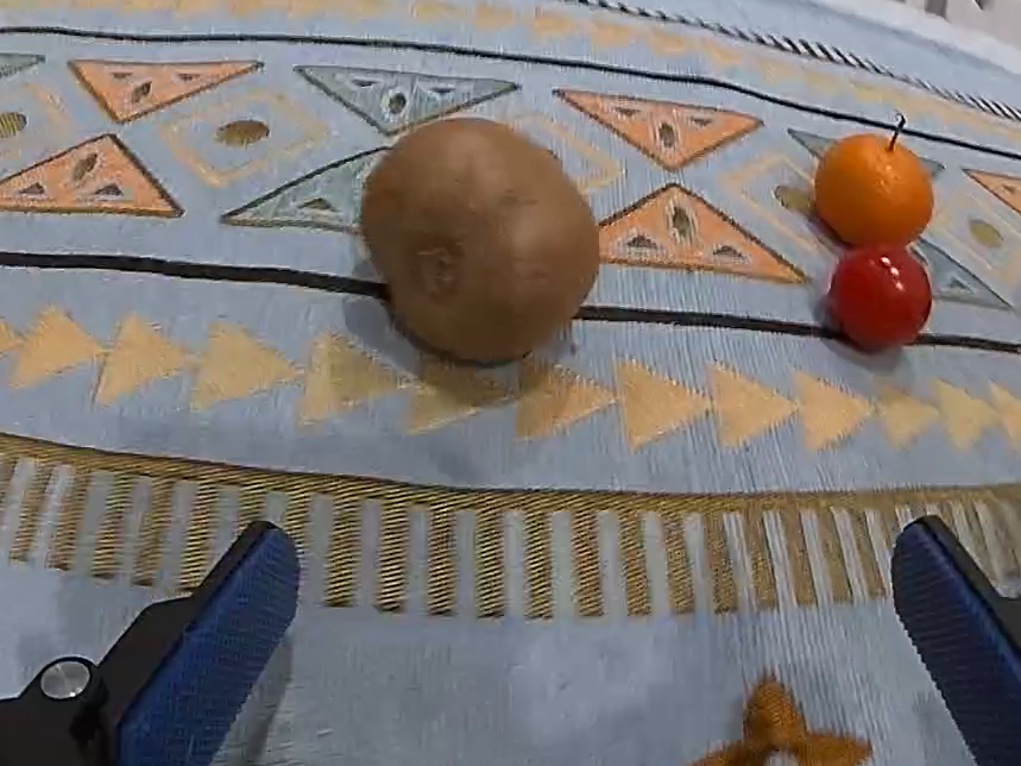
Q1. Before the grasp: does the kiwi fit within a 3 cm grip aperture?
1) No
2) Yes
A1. 1

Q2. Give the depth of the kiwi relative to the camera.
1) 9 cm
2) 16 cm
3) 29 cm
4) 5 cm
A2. 2

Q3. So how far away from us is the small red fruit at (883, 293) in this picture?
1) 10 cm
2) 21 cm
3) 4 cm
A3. 2

